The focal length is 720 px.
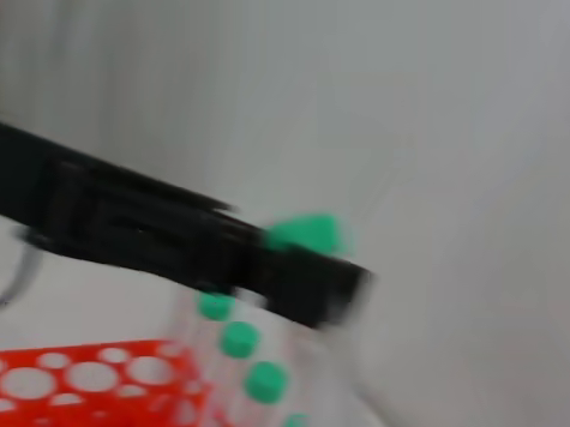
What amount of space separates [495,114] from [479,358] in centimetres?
15.3

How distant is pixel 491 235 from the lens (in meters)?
0.453

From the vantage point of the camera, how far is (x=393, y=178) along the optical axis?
0.520 m

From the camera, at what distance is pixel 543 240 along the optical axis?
42.4 centimetres

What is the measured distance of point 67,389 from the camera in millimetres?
403

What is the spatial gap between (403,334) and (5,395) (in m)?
0.262

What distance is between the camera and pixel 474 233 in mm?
463

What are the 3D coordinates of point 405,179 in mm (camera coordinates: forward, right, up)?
(511, 84, 24)

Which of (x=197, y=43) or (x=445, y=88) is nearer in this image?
(x=445, y=88)

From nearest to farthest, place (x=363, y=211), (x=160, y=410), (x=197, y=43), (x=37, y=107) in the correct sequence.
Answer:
1. (x=160, y=410)
2. (x=363, y=211)
3. (x=197, y=43)
4. (x=37, y=107)

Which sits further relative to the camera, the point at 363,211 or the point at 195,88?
the point at 195,88

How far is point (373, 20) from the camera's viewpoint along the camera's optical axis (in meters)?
0.538

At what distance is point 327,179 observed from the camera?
1.903 ft

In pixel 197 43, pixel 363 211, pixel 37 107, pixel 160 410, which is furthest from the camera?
pixel 37 107

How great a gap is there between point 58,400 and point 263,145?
318 millimetres

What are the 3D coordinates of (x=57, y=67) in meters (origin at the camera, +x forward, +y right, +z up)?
(1.023, -0.320, 0.205)

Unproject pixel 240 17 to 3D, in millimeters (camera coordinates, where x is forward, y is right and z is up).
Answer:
(683, -42, 185)

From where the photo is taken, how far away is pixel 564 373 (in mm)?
414

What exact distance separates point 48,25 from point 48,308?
628 millimetres

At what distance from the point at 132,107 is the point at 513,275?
1.831 ft

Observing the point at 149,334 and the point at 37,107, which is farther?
the point at 37,107

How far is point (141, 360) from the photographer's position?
43.8cm

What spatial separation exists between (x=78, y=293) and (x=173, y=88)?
31.4cm
